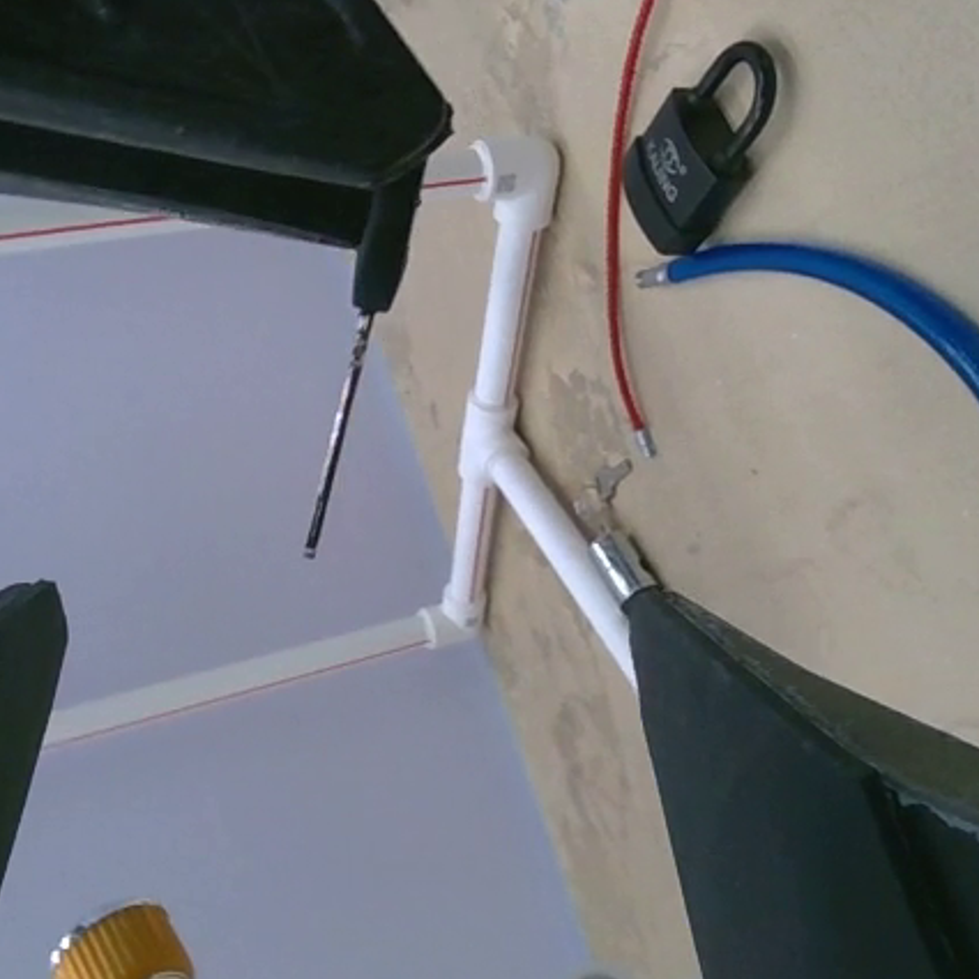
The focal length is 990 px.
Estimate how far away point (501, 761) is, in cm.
79.7
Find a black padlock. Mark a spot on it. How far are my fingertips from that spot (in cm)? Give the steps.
Where the fingertips would meet: at (344, 621), depth ≈ 14.8 cm
Black padlock: at (689, 167), depth ≈ 41.2 cm
Forward = object depth − fingertip depth = 41.2 − 14.8 = 26.4 cm
Right of the fingertips ≈ 13.0 cm
Down from the fingertips ≈ -14.6 cm
Straight-line distance = √(forward² + right² + down²) = √(26.4² + 13.0² + (-14.6)²) = 32.8 cm
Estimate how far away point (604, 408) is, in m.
0.56
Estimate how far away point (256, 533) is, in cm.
84.0
